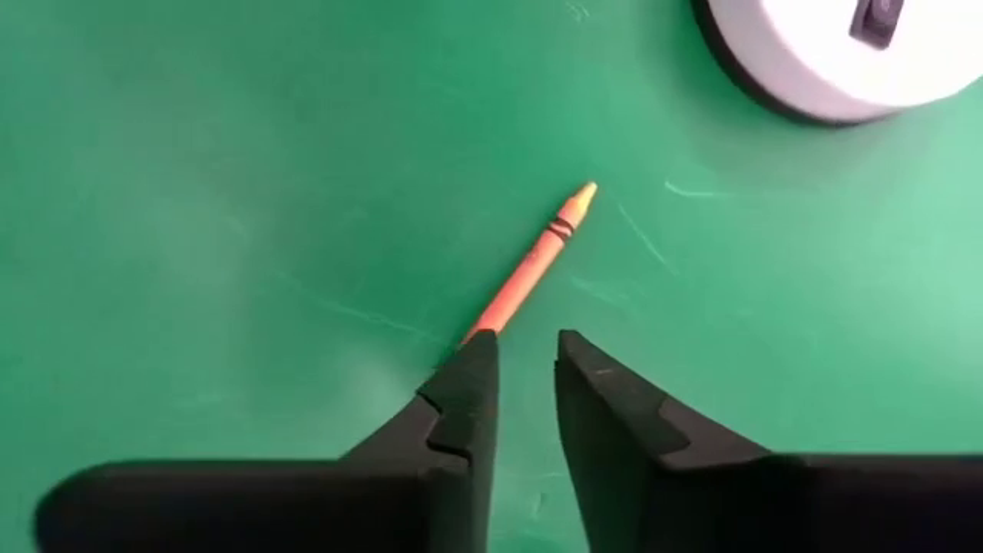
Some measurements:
(1) To get the tool pointing straight at the orange wax crayon, which way do I go and by how much? Use centimetres. Digits only. Positive means left and down.
Solution: (-1.4, -0.6)
(2) In the direction the gripper is pointing, how far off is the orange wax crayon? Use centimetres. Digits only.
Solution: 7.8
